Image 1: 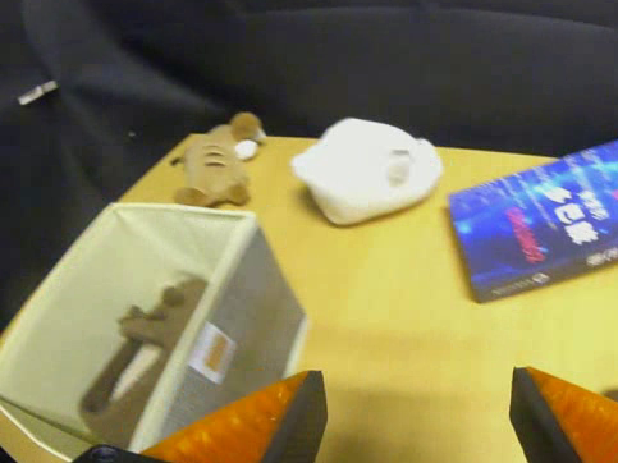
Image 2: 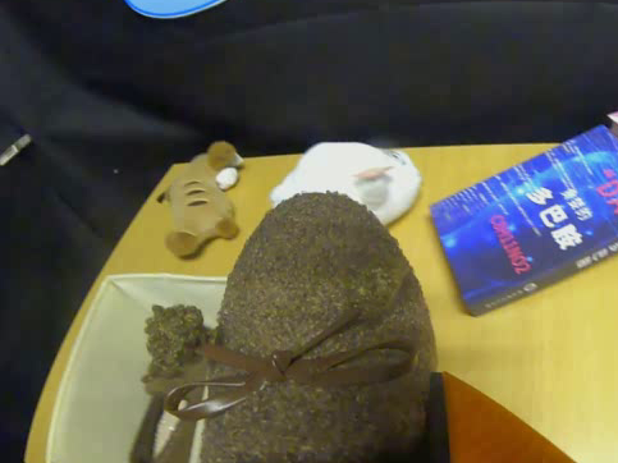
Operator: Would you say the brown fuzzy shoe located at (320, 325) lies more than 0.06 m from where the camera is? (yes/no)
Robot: Yes
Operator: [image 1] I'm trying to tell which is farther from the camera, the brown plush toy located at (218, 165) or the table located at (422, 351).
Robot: brown plush toy
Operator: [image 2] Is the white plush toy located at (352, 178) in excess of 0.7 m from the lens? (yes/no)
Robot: No
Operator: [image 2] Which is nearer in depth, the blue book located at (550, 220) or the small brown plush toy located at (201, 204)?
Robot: blue book
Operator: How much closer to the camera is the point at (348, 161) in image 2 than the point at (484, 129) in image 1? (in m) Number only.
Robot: 0.193
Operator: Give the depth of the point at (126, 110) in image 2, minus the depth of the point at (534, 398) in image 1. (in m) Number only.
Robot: 0.830
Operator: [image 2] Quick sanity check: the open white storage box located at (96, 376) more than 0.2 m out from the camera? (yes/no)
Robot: Yes
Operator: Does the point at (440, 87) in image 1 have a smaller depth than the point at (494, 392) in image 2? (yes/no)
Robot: No
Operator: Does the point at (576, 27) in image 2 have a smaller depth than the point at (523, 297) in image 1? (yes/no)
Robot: No
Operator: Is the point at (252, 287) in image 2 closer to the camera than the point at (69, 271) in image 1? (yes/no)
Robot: Yes
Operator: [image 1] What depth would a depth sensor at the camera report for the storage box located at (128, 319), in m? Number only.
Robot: 0.430
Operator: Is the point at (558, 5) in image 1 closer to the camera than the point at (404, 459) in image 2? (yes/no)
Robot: No
